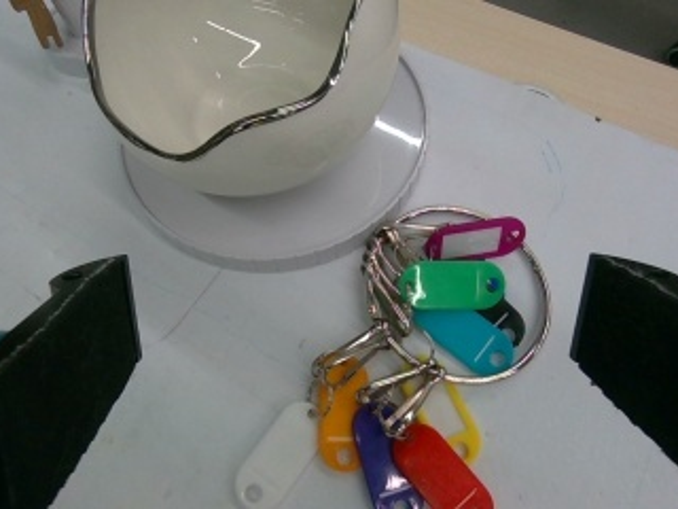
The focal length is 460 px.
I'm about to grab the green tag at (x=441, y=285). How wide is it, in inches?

0.8 inches or so.

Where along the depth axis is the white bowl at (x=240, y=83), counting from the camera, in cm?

The camera is 25.3 centimeters from the white bowl at (x=240, y=83).

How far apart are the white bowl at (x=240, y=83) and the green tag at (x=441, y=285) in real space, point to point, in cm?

About 15.2 centimeters apart.

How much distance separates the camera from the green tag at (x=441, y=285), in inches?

About 8.0 inches from the camera.

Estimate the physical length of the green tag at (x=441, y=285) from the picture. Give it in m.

My estimate is 0.048 meters.

